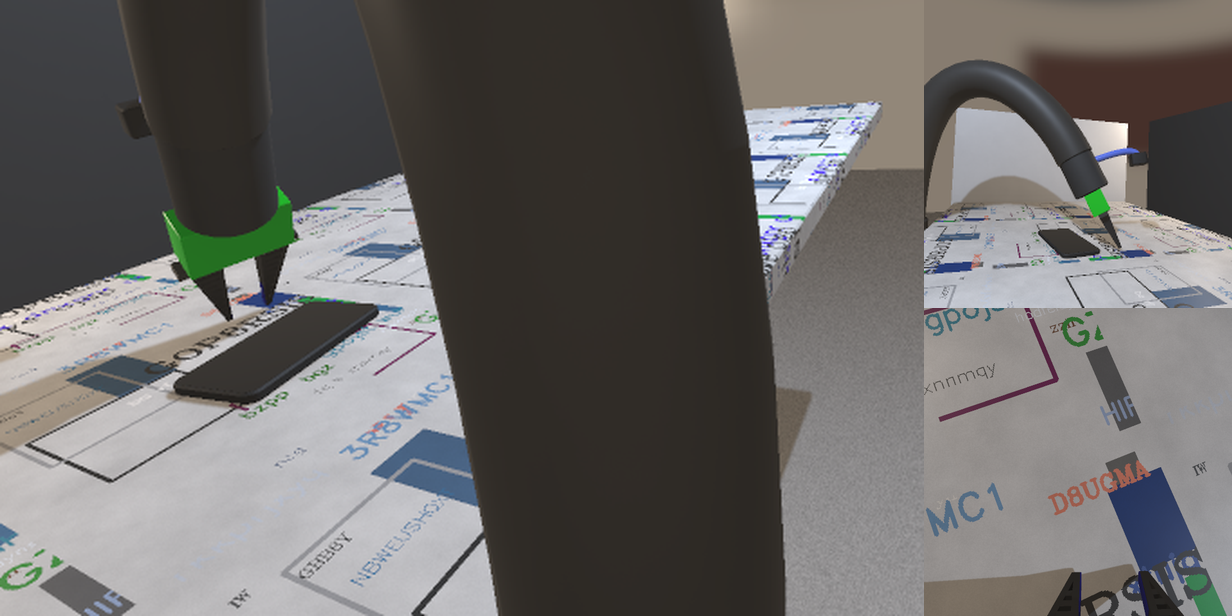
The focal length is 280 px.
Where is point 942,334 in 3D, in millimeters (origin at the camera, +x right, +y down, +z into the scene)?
(-78, -74, 169)

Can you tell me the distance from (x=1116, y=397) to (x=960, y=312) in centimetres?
10.5

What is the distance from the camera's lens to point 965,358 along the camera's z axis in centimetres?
16.7

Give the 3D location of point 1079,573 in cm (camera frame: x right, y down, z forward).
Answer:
(0.1, 5.7, 14.6)

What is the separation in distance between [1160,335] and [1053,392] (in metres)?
0.078

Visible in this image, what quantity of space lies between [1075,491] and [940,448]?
77mm

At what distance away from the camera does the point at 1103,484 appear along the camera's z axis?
0.523ft

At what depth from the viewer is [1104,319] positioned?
0.176 m

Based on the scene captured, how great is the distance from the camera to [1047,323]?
17.3cm

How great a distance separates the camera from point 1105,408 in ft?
0.546

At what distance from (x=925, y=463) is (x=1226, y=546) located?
172 millimetres

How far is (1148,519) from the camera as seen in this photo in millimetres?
157

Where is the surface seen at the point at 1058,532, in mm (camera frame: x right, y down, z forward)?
(-10, 38, 154)

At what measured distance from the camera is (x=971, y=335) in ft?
0.557

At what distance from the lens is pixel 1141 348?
0.174 metres

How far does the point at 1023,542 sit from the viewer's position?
15.2 cm

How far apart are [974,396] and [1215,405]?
0.469 ft

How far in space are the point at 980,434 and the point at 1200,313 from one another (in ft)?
0.518
